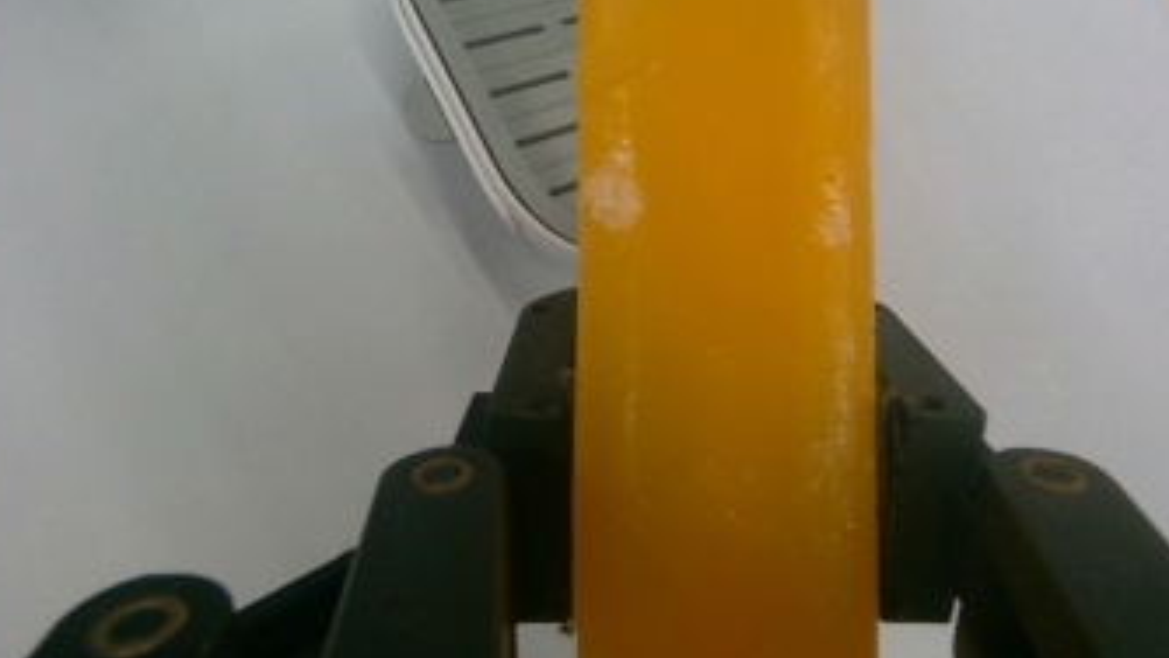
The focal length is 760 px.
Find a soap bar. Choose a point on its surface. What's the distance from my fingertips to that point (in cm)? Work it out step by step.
Where the fingertips would meet: pixel (695, 366), depth ≈ 11.2 cm
Soap bar: pixel (726, 477), depth ≈ 7.3 cm
Ahead = object depth - fingertip depth = 7.3 - 11.2 = -3.9 cm
Right of the fingertips ≈ 0.0 cm
Down from the fingertips ≈ 0.8 cm
Total distance = √(ahead² + right² + down²) = √((-3.9)² + 0.0² + 0.8²) = 4.0 cm
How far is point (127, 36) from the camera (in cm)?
24.6
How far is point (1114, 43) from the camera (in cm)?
26.4
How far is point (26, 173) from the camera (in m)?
0.236
